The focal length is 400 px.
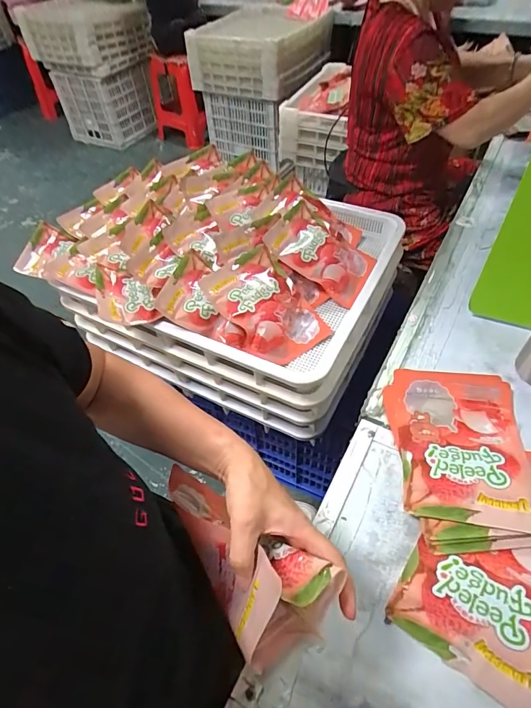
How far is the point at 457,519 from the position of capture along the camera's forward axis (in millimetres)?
479

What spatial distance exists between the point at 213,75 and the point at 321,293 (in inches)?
62.16

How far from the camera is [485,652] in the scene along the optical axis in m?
0.41

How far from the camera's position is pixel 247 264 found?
75.6cm

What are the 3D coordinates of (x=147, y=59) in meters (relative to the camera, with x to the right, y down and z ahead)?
(-0.651, -1.625, 2.225)

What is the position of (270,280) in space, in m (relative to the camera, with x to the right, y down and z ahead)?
(0.010, -0.135, 0.744)

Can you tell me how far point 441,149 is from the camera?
83.2 cm

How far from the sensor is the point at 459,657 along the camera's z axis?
1.339 ft

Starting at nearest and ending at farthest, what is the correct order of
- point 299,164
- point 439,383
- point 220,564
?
point 220,564 < point 439,383 < point 299,164

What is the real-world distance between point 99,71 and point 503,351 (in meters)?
2.45

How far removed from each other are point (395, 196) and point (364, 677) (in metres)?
0.95

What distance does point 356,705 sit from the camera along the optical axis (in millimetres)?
390

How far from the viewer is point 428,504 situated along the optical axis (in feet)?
1.61

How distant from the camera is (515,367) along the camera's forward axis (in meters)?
0.62

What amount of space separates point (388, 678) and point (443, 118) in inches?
35.01

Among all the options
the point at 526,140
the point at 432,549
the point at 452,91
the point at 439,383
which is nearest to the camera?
the point at 432,549

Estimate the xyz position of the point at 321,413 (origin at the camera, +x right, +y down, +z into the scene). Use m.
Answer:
(0.101, 0.107, 0.727)

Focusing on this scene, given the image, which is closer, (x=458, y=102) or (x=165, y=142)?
(x=458, y=102)

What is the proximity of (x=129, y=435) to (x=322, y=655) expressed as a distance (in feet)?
1.01

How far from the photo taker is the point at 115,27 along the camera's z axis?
79.05 inches

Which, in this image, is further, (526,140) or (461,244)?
(526,140)

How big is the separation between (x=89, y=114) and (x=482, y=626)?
279.2 centimetres

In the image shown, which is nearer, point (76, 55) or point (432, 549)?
point (432, 549)
